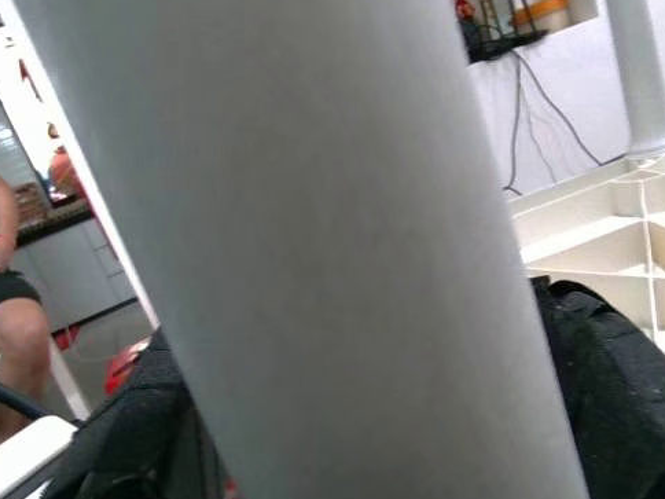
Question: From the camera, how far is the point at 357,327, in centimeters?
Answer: 4.9 cm

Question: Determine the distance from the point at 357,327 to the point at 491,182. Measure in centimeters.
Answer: 1.9 cm

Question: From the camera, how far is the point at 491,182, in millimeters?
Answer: 54 mm

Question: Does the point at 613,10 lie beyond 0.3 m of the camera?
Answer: yes

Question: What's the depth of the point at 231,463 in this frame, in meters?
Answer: 0.059 m

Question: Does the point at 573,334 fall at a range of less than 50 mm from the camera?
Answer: no

